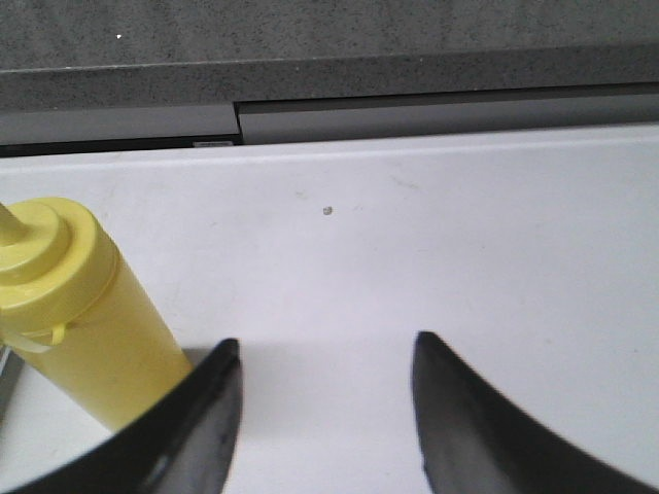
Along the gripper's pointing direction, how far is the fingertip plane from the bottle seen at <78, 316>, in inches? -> 3.5 inches
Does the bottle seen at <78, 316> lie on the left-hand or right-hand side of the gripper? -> left
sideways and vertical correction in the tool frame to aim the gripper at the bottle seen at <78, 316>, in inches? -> left: 4.2 inches; down: 1.4 inches
